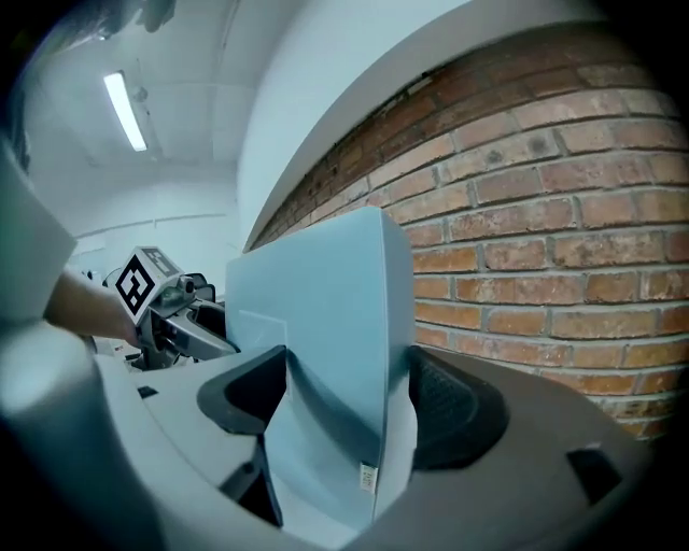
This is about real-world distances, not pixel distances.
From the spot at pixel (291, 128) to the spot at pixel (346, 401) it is 72.3 cm.
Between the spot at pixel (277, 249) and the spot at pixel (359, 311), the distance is 6.8 cm.
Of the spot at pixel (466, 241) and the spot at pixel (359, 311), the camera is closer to the spot at pixel (359, 311).
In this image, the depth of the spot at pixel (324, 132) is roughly 39.0 cm.
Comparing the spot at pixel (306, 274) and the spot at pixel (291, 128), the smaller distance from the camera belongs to the spot at pixel (306, 274).
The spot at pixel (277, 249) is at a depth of 10.1 cm.
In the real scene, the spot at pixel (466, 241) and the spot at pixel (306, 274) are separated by 31.6 cm, point to point.
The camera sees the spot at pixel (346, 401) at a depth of 6.7 cm.
